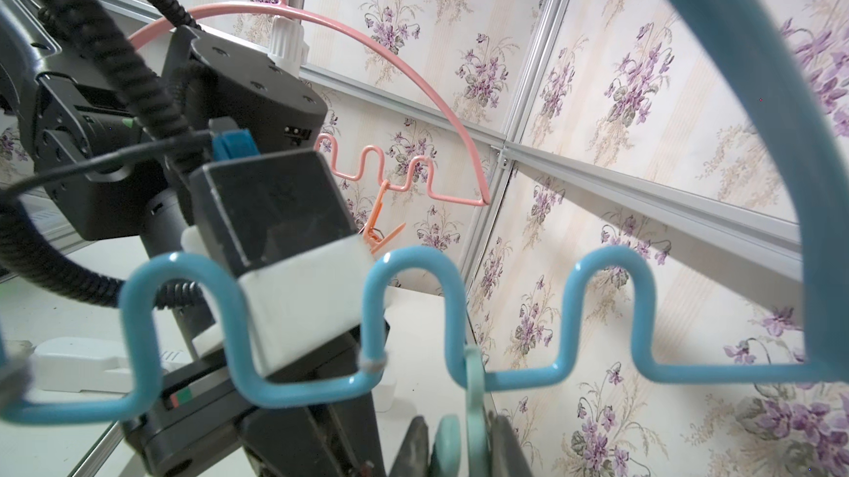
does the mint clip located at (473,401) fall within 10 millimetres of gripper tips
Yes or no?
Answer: No.
